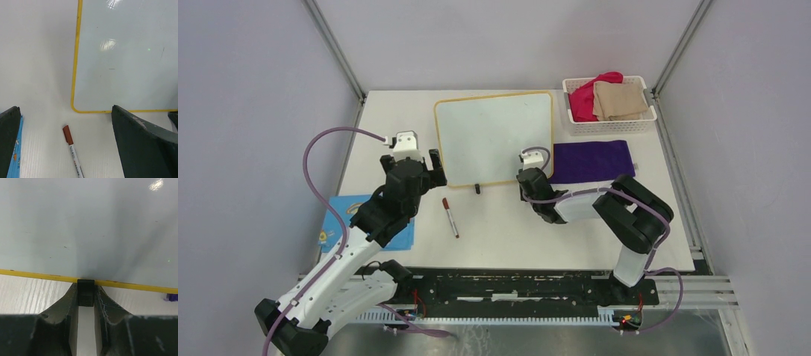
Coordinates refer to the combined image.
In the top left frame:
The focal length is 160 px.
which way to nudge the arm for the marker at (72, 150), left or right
Going by the photo, right.
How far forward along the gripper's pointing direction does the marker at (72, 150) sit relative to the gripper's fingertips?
Still 3.5 cm.
